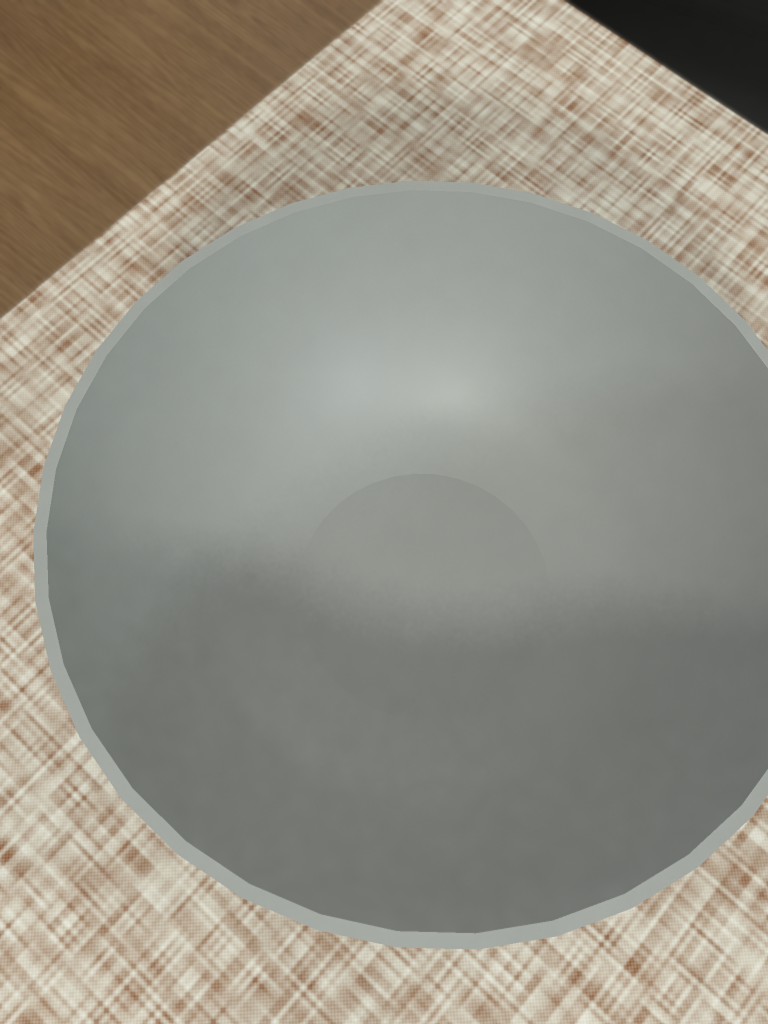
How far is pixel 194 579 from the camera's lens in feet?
0.904

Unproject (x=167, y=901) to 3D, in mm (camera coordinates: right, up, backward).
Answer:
(-58, -105, -265)

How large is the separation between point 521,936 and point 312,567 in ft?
0.421

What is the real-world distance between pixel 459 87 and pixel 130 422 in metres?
0.194

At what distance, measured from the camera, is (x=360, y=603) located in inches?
11.42

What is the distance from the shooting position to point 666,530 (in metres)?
0.278

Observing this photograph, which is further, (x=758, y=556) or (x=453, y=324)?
(x=453, y=324)

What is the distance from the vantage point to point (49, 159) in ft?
4.571

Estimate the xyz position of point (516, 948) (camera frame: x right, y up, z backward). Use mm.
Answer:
(35, -116, -262)

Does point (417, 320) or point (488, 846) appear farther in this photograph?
point (417, 320)

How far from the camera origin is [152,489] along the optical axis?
0.876ft

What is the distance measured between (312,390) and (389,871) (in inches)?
5.45

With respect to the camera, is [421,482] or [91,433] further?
[421,482]

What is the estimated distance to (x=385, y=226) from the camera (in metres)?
0.268

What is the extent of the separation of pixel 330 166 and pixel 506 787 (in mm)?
221

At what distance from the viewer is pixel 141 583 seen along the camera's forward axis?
0.259 metres

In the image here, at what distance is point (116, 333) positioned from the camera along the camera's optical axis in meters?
0.242
